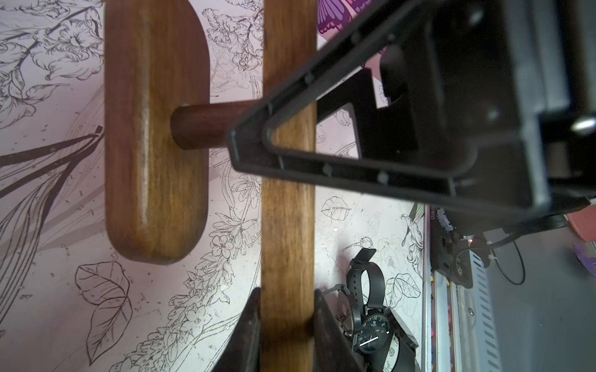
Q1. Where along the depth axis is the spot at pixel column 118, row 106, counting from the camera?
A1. approx. 0.079 metres

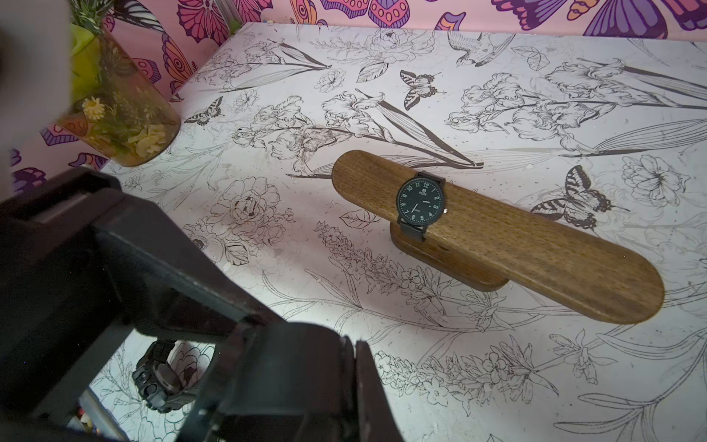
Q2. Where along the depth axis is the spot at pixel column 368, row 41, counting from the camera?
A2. approx. 0.504 metres

